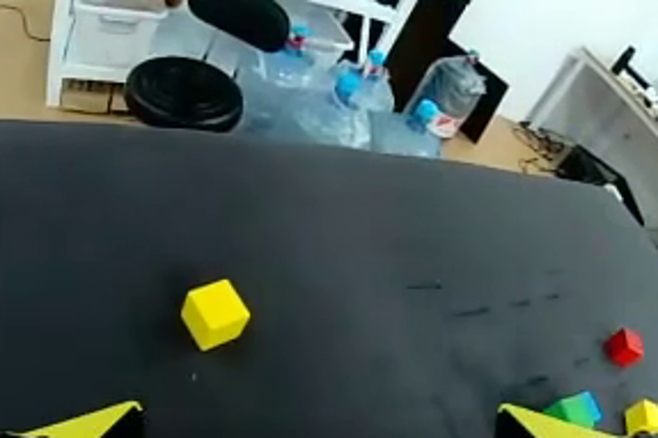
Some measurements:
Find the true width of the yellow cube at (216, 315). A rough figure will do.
4 centimetres
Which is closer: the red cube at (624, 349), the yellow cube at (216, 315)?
the yellow cube
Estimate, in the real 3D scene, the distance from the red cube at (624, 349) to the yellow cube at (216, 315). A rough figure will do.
45 centimetres
